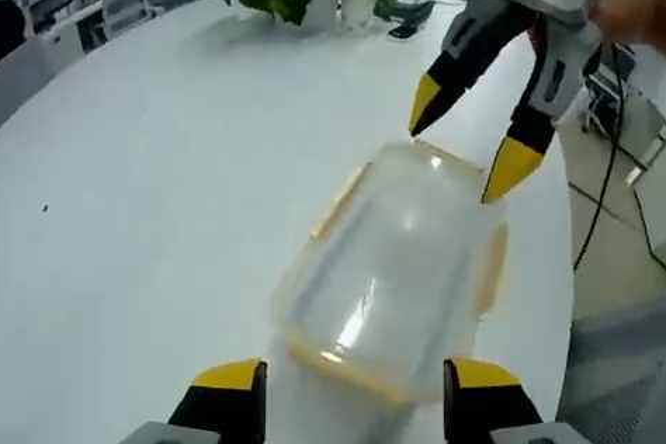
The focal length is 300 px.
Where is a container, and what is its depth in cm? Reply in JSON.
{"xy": [389, 287], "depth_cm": 23.4}
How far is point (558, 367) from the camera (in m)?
0.209
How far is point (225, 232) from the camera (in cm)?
23.7
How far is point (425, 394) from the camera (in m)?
0.187
